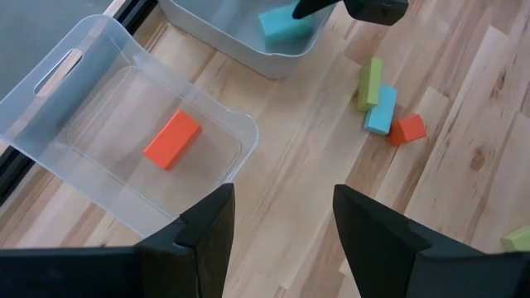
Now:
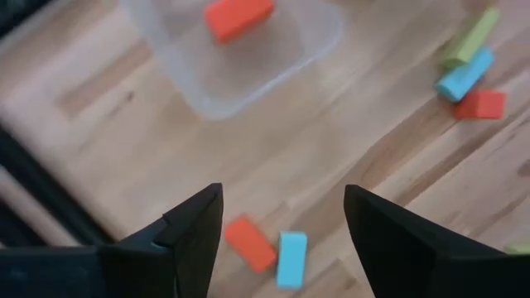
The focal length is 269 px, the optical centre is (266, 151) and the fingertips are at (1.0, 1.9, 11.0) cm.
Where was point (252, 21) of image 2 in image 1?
[187, 143]
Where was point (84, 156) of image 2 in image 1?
out of view
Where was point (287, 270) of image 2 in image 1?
out of view
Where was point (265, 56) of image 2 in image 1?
[212, 163]
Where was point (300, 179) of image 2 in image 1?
[285, 257]
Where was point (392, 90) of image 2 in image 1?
[332, 145]
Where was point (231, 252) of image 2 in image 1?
out of view
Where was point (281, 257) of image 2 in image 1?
out of view
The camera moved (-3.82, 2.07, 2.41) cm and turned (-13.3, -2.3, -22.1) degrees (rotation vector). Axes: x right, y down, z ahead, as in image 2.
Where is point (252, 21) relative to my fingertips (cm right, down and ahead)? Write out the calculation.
In image 1: (187, 143)
Lens distortion: small
Corrected for the turn = (187, 143) rotated by (13.3, 2.3, 22.1) degrees = (216, 52)
Parallax in x = 216 - 252 = -36 px
Pixels from centre = 216 - 266 = -50 px
Depth = (focal length * move right - pixels from centre * move ahead) / parallax = (269 * (-3.82) - (-50) * 2.41) / (-36) = (-1027.58 - (-120.5)) / (-36) = -907.08 / (-36) = 25.2 cm
Right of the camera = (x - centre x) * depth / focal length = (252 - 266) * 25.2 / 269 = -1.3 cm
Down from the camera = (y - centre y) * depth / focal length = (21 - 151) * 25.2 / 269 = -12.2 cm
From the fingertips = (right, down, depth) - fingertips = (-1.3, -12.2, 25.2) - (1.0, 1.9, 11.0) = (-2.3, -14.1, 14.2) cm
Would the fingertips close on that exact spot? no
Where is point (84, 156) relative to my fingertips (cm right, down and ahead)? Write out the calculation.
In image 1: out of view, so can't triangulate
Estimated depth ≈ 27.9 cm
Right of the camera ≈ -19.2 cm
Down from the camera ≈ 0.6 cm
From the fingertips = (right, down, depth) - fingertips = (-19.2, 0.6, 27.9) - (1.0, 1.9, 11.0) = (-20.2, -1.3, 16.9) cm
Would the fingertips close on that exact spot? no
